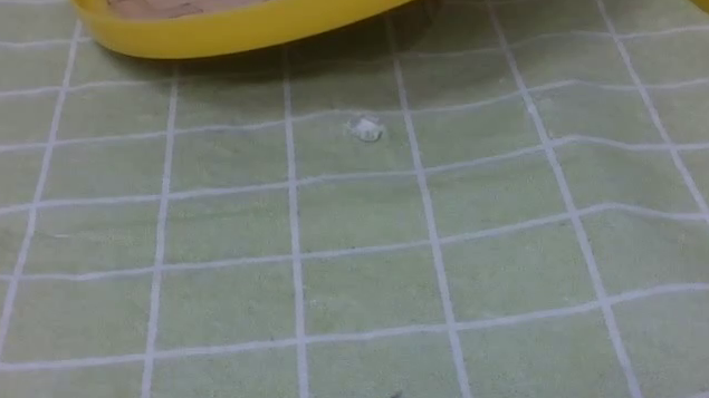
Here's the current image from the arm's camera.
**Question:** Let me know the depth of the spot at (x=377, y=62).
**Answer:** 0.436 metres

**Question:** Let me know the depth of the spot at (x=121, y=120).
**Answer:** 0.414 metres

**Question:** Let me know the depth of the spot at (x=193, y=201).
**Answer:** 0.372 metres

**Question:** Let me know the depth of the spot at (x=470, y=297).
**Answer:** 0.326 metres

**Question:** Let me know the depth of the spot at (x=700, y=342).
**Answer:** 0.303 metres

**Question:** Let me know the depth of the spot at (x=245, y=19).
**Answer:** 0.371 metres

